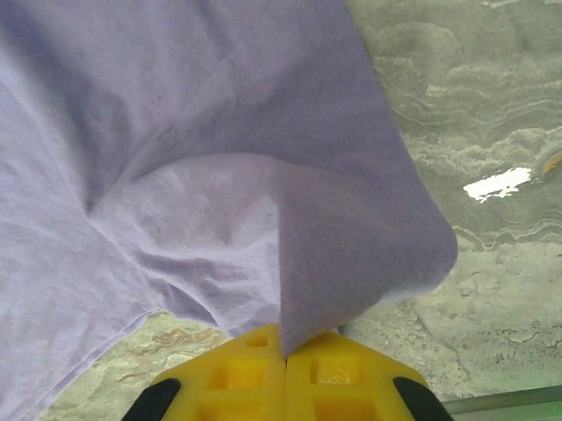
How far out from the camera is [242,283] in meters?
0.166

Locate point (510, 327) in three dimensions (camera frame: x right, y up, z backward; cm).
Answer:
(10.3, -5.3, -15.3)

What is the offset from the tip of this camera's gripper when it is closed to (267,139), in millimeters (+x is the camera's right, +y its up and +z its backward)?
(-7, 64, -45)

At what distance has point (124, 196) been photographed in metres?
0.158

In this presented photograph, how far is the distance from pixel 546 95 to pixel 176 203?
146mm

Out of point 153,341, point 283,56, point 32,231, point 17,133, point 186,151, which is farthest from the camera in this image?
point 153,341

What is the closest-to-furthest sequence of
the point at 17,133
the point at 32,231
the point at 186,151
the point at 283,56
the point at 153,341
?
the point at 283,56
the point at 186,151
the point at 17,133
the point at 32,231
the point at 153,341

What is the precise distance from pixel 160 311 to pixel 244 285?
72 mm

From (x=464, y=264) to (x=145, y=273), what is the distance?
0.507ft

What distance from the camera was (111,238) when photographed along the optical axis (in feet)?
0.565

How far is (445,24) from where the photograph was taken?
11.4cm

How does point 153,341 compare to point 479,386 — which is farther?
point 153,341

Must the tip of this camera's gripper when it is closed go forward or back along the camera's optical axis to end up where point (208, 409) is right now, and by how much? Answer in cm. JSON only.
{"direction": "back", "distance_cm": 3.5}

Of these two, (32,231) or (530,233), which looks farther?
(32,231)

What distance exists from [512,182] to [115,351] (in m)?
0.253

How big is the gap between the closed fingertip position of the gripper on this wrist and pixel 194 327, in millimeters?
129

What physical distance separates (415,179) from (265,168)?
2.28 inches

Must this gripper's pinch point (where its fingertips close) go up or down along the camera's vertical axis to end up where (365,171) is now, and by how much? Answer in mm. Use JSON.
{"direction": "up", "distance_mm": 50}

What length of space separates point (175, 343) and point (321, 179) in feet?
0.503

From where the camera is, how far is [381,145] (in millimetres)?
129

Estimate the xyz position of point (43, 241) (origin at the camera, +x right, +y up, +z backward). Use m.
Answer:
(-0.138, -0.018, -0.196)

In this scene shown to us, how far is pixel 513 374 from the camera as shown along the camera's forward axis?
0.163 m

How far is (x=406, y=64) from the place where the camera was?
122mm

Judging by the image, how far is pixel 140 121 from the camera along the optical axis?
0.153 metres

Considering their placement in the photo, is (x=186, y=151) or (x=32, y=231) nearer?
(x=186, y=151)

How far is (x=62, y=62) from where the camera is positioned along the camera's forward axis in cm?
15.0

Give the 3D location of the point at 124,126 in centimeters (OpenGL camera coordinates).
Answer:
(-7.2, 3.8, -15.6)
